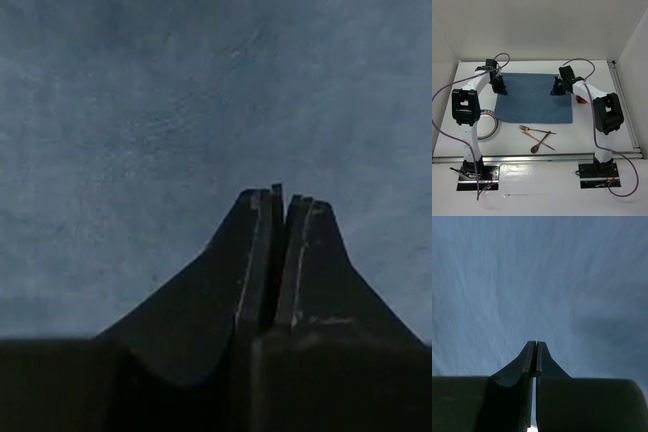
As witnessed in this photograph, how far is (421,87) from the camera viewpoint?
19.0 cm

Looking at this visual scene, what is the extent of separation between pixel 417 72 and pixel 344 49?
0.074ft

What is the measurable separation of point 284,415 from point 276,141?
159 mm

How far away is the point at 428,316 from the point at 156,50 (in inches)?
5.28

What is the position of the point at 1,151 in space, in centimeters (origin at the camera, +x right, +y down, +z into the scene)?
(-4.7, -1.5, 17.6)

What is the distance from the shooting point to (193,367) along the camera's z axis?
72 mm

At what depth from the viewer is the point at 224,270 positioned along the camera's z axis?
106 millimetres

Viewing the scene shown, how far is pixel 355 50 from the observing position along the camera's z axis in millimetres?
179

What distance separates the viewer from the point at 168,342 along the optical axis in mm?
82

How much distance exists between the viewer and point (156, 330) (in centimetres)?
8.5

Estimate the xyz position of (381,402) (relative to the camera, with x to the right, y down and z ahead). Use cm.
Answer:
(0.7, 0.8, 3.3)

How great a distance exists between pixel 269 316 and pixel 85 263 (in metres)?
0.116

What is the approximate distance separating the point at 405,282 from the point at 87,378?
0.206 metres

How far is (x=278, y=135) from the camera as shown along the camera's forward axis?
0.621 ft

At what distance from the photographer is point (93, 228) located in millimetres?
195

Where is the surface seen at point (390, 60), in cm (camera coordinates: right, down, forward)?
(4.3, -3.9, 18.3)

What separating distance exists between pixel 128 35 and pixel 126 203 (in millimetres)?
45

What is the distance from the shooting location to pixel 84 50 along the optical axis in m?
0.164
